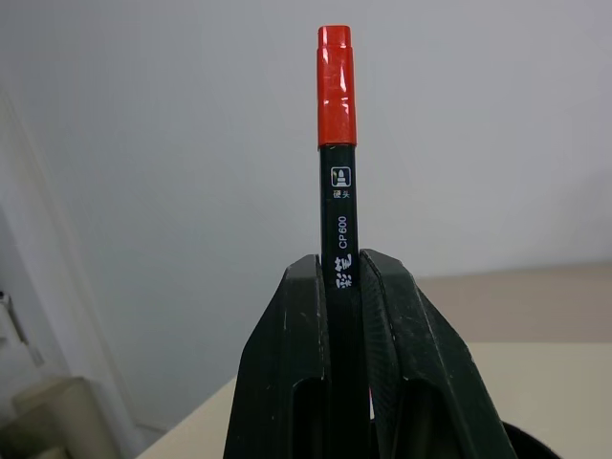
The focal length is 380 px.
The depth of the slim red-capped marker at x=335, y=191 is 9.8 cm.
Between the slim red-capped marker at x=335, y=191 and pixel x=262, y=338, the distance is 4.5 cm.
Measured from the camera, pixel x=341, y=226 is 9.6 cm away.
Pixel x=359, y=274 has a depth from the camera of 9.4 cm.
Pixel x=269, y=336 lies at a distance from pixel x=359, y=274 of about 3.3 cm.
